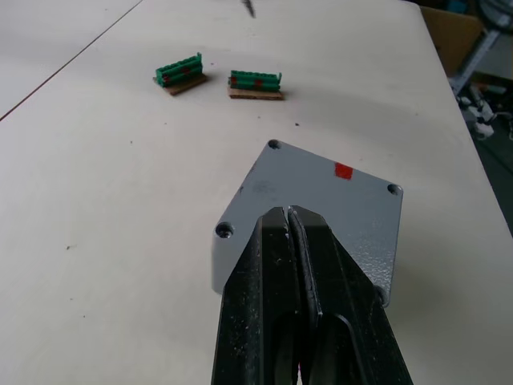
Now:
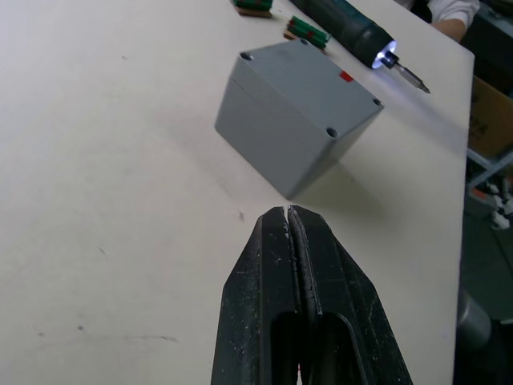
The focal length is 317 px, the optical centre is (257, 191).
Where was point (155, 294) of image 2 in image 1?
out of view
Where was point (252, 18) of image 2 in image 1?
[187, 91]
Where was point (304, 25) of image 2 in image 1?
[247, 76]
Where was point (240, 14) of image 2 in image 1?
[172, 94]
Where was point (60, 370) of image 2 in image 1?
out of view
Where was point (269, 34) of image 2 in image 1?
[214, 103]
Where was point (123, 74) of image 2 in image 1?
[78, 278]
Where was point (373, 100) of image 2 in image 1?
[388, 188]
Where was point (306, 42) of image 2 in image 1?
[277, 142]
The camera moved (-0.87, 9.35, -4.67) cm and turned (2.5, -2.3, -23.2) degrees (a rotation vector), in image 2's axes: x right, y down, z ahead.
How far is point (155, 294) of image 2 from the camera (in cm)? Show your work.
Match in image 1: out of view, so can't triangulate
Depth by eye ≈ 14.0 cm
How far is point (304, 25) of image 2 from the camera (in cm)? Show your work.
Match in image 1: (247, 76)
Lens distortion: small
With the camera's turn undone = (247, 76) rotated by (-2.5, 2.3, 23.2) degrees = (302, 99)
Shift in y = 99 - 25 = 74 px
Pixels from centre = 99 - 191 = -92 px
Depth = (focal length * move down - pixels from centre * move ahead) / shift = (317 * 9.35 - (-92) * (-4.67)) / 74 = (2963.95 - 429.64) / 74 = 2534.31 / 74 = 34.2 cm
